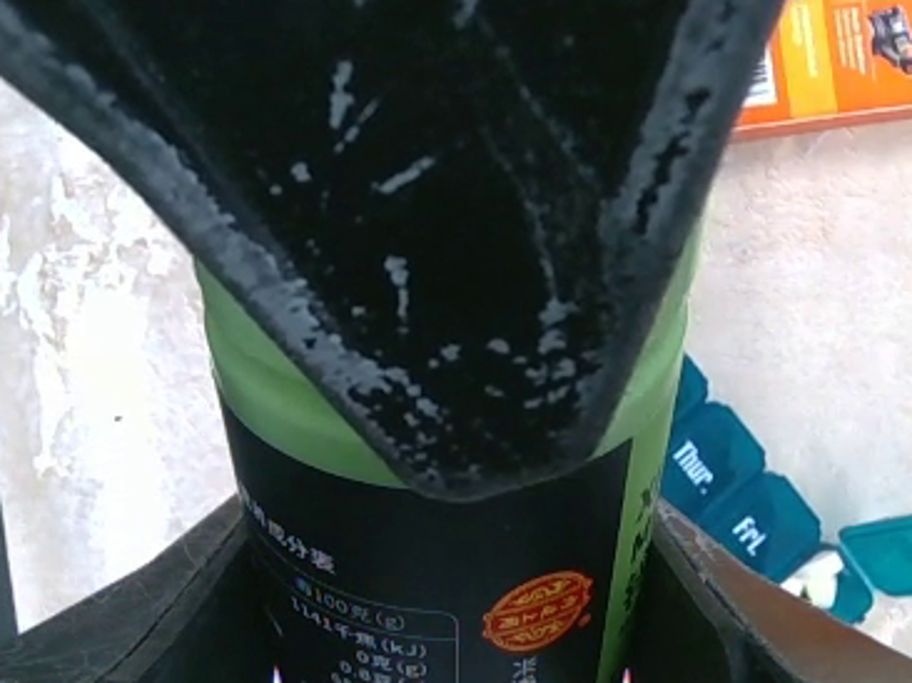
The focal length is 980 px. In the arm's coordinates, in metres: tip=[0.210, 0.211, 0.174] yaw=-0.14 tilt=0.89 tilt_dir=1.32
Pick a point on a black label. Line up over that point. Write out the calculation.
Black label: at (434, 624)
Where the gripper would land: (453, 509)
Offset right in the picture: about -0.008 m
Offset up in the picture: about -0.006 m
Picture right, in the arm's axes = (cos(yaw), sin(yaw)) = (cos(-0.14), sin(-0.14)) = (0.990, -0.140)
Picture up, in the arm's axes = (-sin(yaw), cos(yaw)) = (0.140, 0.990)
Move = offset right * picture right + offset up * picture up = -0.008 * (0.990, -0.140) + (-0.006) * (0.140, 0.990) = (-0.009, -0.005) m
New position = tip + move = (0.210, 0.211) + (-0.009, -0.005) = (0.201, 0.206) m
Distance to move = sqrt((-0.009)^2 + (-0.005)^2) = 0.010 m
Lined up to begin with (within 0.02 m)? 0.010 < 0.02, so yes
